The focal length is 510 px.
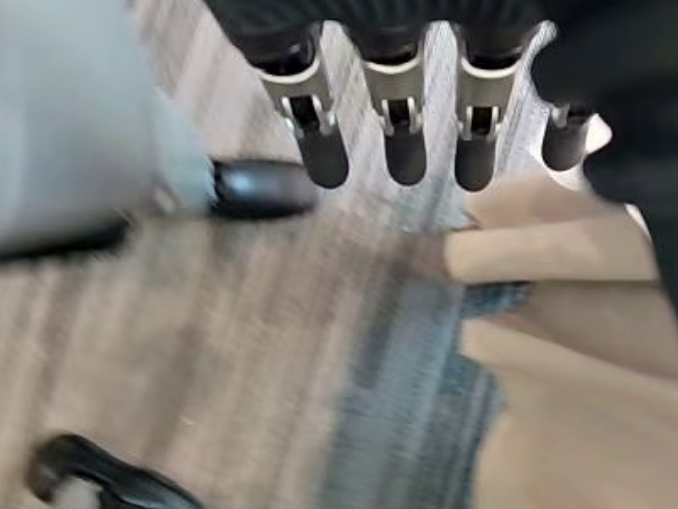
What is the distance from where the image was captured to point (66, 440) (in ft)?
1.933

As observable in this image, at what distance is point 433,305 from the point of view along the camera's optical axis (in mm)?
641

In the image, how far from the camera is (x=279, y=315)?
24.47 inches

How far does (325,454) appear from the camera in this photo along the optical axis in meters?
0.624

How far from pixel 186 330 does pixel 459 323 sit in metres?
0.324

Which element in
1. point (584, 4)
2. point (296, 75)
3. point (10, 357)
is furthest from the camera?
point (10, 357)

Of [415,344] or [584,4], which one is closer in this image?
[584,4]

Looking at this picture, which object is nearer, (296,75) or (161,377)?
(296,75)

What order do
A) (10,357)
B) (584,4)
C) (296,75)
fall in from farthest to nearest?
(10,357) > (296,75) > (584,4)

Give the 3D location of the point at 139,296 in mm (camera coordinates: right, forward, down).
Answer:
(-216, 609, 47)

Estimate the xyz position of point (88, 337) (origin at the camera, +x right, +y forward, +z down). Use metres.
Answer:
(-0.265, 0.605, 0.089)

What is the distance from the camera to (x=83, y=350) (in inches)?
23.79

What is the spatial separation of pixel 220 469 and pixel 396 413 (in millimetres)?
209

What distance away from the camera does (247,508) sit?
0.615 metres

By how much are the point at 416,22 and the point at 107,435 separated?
0.628m

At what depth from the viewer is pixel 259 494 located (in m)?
0.616

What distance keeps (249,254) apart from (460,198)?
0.891ft

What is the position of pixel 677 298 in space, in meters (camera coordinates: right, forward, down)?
(0.044, 0.061, 0.006)

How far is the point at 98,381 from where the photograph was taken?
1.985 ft

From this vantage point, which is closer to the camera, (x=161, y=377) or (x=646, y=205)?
(x=646, y=205)

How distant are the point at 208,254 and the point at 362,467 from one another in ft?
1.027

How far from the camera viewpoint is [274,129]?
0.634 meters

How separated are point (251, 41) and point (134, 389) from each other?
575 mm
